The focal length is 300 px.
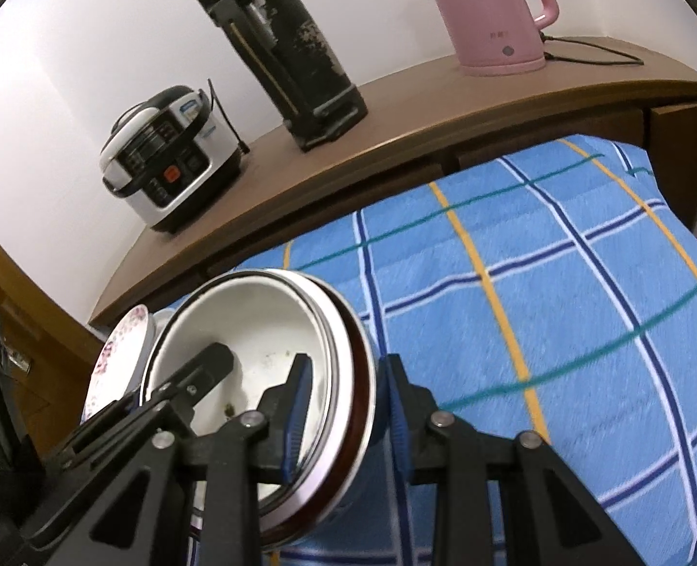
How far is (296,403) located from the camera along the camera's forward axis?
86mm

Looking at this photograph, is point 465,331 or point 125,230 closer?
point 465,331

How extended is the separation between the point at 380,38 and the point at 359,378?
67.0 centimetres

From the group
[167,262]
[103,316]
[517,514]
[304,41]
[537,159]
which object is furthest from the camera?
[103,316]

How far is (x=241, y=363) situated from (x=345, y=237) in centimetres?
16.0

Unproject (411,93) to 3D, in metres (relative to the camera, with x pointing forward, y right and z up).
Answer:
(0.363, 0.092, 0.276)

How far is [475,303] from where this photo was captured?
0.566 ft

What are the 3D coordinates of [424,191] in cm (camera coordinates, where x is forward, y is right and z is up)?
(26.8, 7.3, 8.8)

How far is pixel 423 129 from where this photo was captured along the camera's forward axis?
26.1 centimetres

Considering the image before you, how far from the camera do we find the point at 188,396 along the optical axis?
4.59 inches

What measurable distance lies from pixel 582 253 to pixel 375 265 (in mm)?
159

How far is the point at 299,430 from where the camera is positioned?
83 mm

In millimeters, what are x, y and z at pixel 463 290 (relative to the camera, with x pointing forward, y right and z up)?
(182, 74, -5)

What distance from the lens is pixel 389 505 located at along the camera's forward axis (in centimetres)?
12.0

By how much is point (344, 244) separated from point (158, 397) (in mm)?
203

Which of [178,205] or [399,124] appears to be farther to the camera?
[178,205]

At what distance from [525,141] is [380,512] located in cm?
35.8

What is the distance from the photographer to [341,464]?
2.92 inches

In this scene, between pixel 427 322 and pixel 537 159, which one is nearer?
pixel 427 322

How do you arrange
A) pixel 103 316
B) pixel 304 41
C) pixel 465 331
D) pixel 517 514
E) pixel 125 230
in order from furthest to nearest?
pixel 125 230 > pixel 103 316 > pixel 304 41 > pixel 465 331 > pixel 517 514

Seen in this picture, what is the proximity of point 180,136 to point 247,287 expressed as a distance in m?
0.343

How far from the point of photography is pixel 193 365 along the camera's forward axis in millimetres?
127

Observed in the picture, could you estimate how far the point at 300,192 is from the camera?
0.304 m
